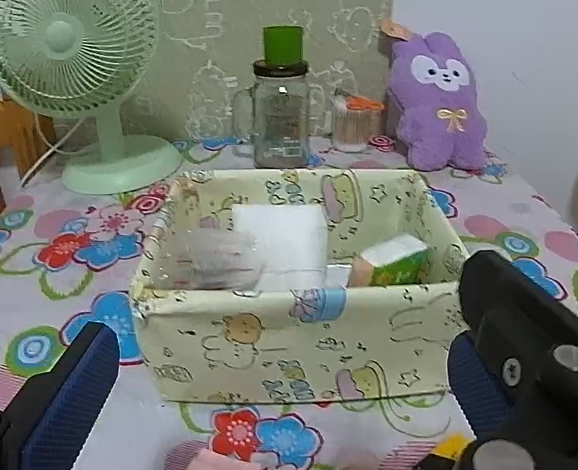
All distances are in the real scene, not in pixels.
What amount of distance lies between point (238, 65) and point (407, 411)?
1.831ft

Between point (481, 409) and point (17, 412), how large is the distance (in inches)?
3.60

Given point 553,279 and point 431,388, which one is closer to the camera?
point 431,388

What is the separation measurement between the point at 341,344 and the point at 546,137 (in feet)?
2.396

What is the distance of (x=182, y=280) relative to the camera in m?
0.270

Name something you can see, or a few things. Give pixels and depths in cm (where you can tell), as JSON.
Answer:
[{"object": "green fan", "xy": [79, 66], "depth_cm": 42.2}, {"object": "clear bag", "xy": [218, 260]}, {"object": "white pack", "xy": [284, 239], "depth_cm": 33.7}, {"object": "fabric basket", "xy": [298, 352], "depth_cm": 25.0}, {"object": "glass jar", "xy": [280, 121]}]

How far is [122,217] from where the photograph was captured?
49.4 centimetres

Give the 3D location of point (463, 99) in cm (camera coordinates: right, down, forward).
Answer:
(24.9, -18.8, 58.5)

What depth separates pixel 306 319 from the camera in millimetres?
235

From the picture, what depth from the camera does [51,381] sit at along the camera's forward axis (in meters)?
0.083

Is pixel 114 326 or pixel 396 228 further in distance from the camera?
pixel 396 228

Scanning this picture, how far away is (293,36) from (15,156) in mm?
500

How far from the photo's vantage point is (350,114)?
24.10 inches

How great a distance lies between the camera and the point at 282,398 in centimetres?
27.3

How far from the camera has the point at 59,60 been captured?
409 millimetres

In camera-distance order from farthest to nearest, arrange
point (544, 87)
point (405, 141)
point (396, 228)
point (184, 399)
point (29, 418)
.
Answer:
point (544, 87)
point (405, 141)
point (396, 228)
point (184, 399)
point (29, 418)

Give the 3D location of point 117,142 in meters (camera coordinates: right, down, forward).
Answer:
(-0.235, -0.125, 0.577)

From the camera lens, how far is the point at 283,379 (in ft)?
0.858
